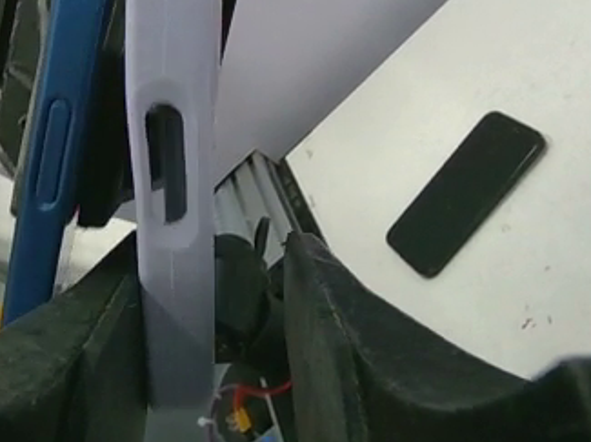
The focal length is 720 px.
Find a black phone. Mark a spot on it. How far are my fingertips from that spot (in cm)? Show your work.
Where the fingertips would meet: pixel (222, 248), depth ≈ 14.9 cm
Black phone: pixel (500, 150), depth ≈ 58.3 cm
Forward = object depth − fingertip depth = 58.3 − 14.9 = 43.4 cm
Right of the fingertips ≈ 21.9 cm
Down from the fingertips ≈ -2.5 cm
Total distance = √(forward² + right² + down²) = √(43.4² + 21.9² + (-2.5)²) = 48.7 cm
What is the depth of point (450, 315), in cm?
54.1
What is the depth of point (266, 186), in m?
0.810
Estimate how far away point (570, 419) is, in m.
0.036
